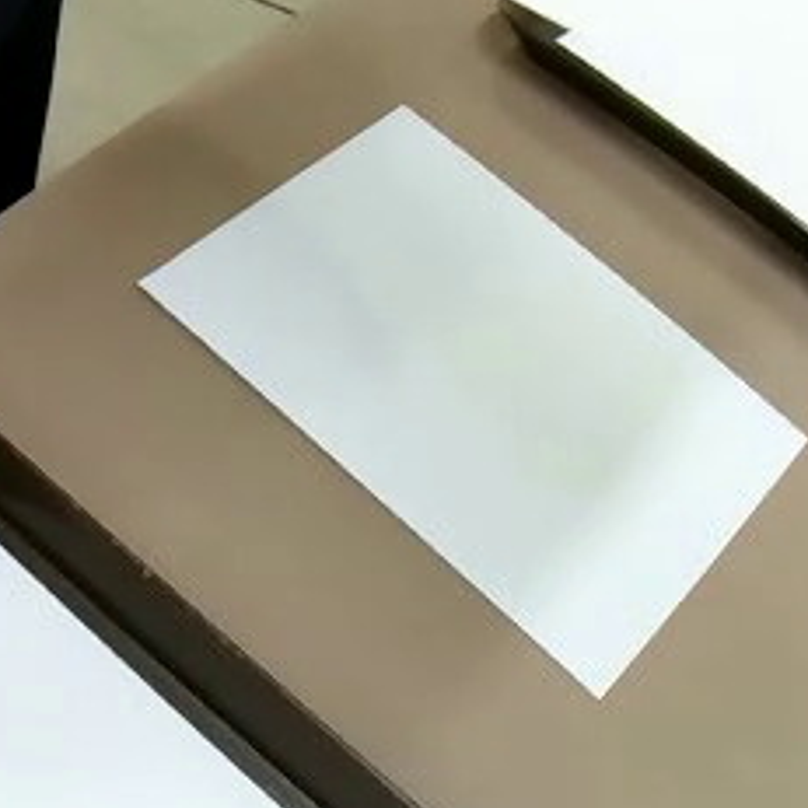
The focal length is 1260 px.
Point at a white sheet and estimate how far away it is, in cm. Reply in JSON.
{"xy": [515, 404], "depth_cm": 61.4}
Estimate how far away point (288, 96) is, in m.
0.680
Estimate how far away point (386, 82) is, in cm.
70.1
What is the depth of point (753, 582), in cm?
59.4
